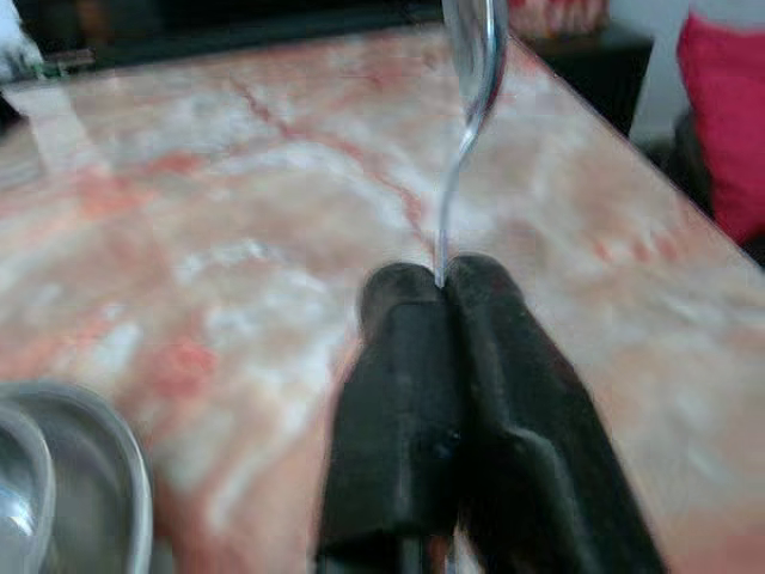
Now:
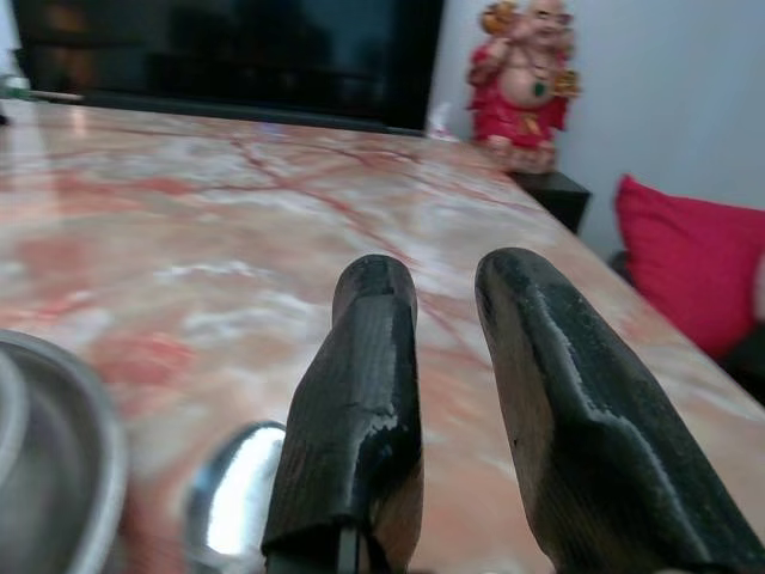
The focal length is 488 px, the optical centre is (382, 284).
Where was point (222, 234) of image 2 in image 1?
[235, 212]
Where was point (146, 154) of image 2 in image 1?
[155, 128]
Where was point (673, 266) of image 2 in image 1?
[749, 120]
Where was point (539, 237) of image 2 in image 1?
[571, 141]
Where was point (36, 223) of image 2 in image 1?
[66, 235]
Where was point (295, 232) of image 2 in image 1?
[305, 193]
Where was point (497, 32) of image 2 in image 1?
out of view
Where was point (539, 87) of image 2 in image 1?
out of view
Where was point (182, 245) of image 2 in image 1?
[197, 234]
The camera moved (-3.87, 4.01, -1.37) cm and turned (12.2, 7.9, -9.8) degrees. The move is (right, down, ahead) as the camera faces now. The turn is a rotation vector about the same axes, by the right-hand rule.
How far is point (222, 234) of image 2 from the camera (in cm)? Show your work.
Match in image 1: (235, 212)
Lens distortion: small
Corrected for the turn = (235, 212) rotated by (-12.2, -7.9, 9.8) degrees = (167, 284)
Disparity in x = 167 - 222 = -55 px
Pixels from centre = 167 - 382 = -215 px
Depth = (focal length * move right - pixels from centre * move ahead) / disparity = (488 * (-3.87) - (-215) * (-1.37)) / (-55) = (-1888.56 - 294.55) / (-55) = -2183.11 / (-55) = 39.7 cm
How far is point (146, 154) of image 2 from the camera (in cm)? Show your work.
Match in image 1: (155, 128)
Lens distortion: small
Corrected for the turn = (155, 128) rotated by (-12.2, -7.9, 9.8) degrees = (105, 187)
Disparity in x = 105 - 146 = -41 px
Pixels from centre = 105 - 382 = -277 px
Depth = (focal length * move right - pixels from centre * move ahead) / disparity = (488 * (-3.87) - (-277) * (-1.37)) / (-41) = (-1888.56 - 379.49) / (-41) = -2268.05 / (-41) = 55.3 cm
